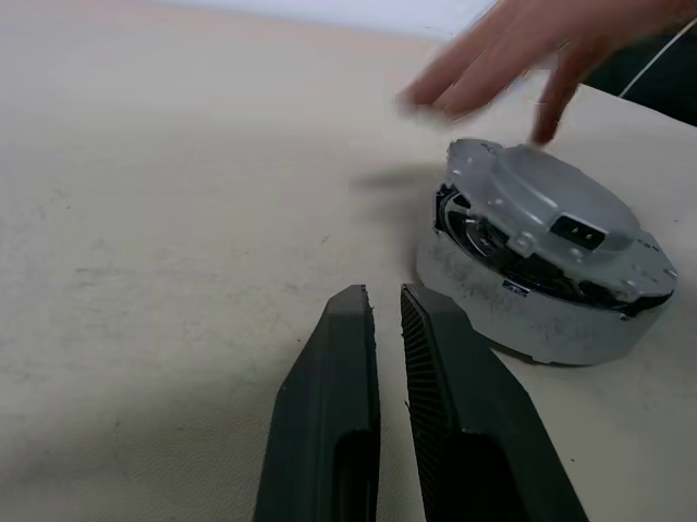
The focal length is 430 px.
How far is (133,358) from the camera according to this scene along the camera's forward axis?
0.118 meters

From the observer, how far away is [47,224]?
15.5 centimetres

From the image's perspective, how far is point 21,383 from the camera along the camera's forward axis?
0.105 meters

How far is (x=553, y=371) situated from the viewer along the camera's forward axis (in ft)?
0.472

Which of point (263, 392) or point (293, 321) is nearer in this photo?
point (263, 392)

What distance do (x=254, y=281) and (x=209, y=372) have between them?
0.135 feet

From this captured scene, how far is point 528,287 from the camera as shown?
0.135 meters

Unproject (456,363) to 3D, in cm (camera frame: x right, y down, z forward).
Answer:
(1.8, 1.6, 6.7)

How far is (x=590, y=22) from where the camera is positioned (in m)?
0.148

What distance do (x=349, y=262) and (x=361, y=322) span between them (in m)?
0.093

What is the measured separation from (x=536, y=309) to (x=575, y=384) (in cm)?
3.0

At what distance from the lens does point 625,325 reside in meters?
0.139

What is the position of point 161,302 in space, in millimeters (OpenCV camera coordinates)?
(-58, 13, 136)

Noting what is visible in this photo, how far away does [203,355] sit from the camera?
4.83 inches

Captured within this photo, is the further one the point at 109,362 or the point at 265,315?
the point at 265,315

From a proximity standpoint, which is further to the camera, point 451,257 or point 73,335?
point 451,257

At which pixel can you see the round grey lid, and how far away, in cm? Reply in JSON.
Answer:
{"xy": [549, 202], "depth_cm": 13.6}

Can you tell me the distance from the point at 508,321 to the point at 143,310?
11.7cm
